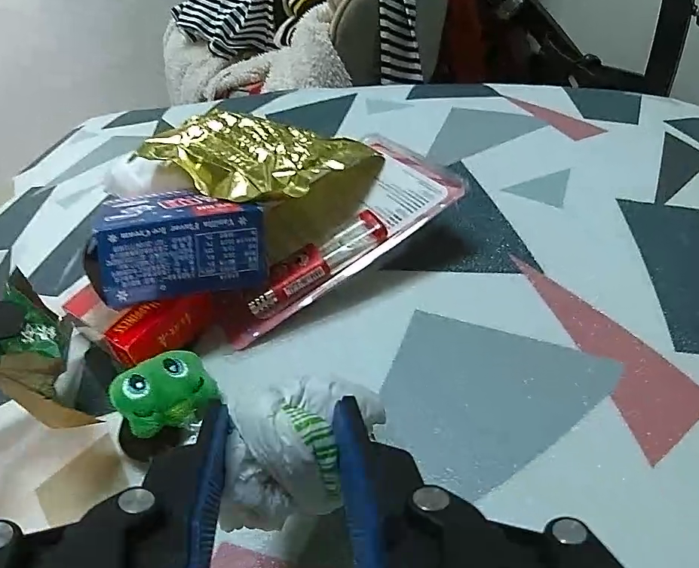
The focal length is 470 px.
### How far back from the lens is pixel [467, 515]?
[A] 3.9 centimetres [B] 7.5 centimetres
B

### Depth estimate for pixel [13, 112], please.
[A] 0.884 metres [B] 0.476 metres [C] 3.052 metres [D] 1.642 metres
A

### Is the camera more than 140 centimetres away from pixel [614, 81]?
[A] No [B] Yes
A

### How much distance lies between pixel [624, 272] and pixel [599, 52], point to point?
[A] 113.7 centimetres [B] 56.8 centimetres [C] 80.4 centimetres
A

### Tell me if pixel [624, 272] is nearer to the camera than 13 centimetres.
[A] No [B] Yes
A

